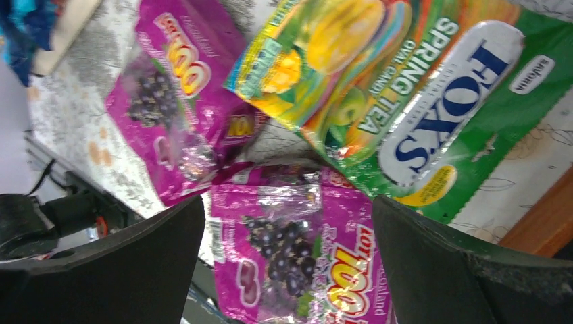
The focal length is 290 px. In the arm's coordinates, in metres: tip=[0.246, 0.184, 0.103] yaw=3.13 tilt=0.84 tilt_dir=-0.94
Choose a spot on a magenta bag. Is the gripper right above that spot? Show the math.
Magenta bag: at (188, 124)
Spot straight below the gripper: (336, 175)
Offset right in the picture ≈ -0.115 m
Offset up in the picture ≈ 0.031 m
Picture right, in the arm's axes = (cos(yaw), sin(yaw)) = (cos(3.13), sin(3.13)) = (-1.000, 0.012)
Picture up, in the arm's axes = (-sin(yaw), cos(yaw)) = (-0.012, -1.000)
Move = offset right × picture right + offset up × picture up = -0.115 × (-1.000, 0.012) + 0.031 × (-0.012, -1.000) = (0.115, -0.032) m
New position = tip + move = (0.246, 0.184) + (0.115, -0.032) = (0.361, 0.152) m
Distance to move = √(0.115² + (-0.032)²) = 0.119 m
Lined up (within 0.02 m)? 0.119 ≥ 0.02, so no
